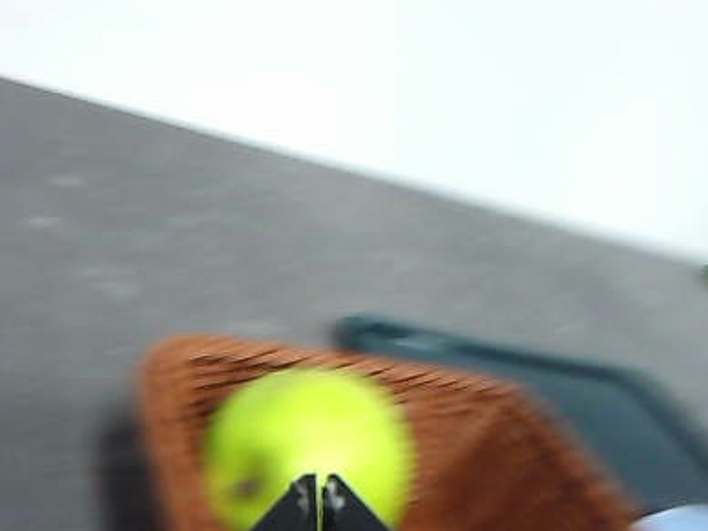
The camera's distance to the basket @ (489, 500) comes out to 36.8 cm.
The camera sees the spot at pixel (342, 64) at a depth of 79.4 cm.
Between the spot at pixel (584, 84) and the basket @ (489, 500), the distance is 63.5 cm.
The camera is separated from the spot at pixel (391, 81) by 82.1 cm.
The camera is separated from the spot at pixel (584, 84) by 90.2 cm.
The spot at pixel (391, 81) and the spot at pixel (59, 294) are 47.7 cm apart.
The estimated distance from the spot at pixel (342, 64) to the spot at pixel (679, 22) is 37.0 cm.
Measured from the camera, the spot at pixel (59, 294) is 42.8 cm away.
